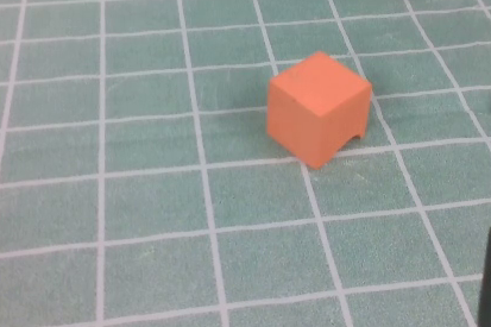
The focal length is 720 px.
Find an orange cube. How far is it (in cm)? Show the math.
Pixel: (318, 100)
Edge pixels: (286, 147), (347, 68)
Size in pixels = √((347 - 286)² + (147 - 68)²) = 100 px
Physical size ≈ 4.9 cm
Depth = focal length × physical size / size in pixels = 720 × 4.9 / 100 = 35.3 cm
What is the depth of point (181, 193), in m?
0.337
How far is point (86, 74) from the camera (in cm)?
40.5
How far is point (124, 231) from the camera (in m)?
0.319
